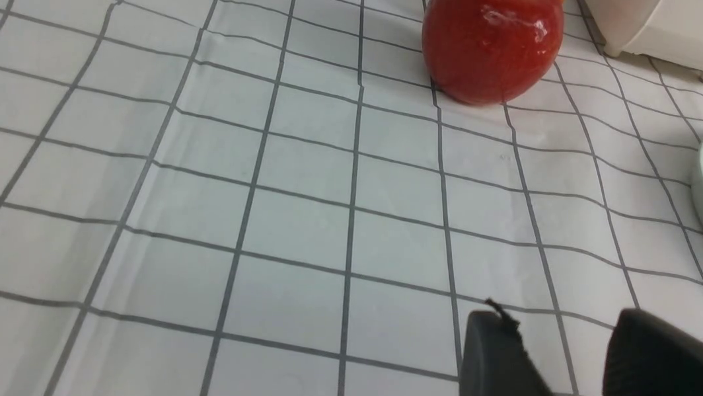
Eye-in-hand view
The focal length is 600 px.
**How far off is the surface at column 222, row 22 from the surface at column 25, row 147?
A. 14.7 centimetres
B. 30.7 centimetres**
A

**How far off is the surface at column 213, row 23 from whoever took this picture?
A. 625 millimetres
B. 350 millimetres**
B

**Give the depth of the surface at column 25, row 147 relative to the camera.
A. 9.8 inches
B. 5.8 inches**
A

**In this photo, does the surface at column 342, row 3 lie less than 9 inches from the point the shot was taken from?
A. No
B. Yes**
A

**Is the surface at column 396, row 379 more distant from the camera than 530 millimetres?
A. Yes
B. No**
B

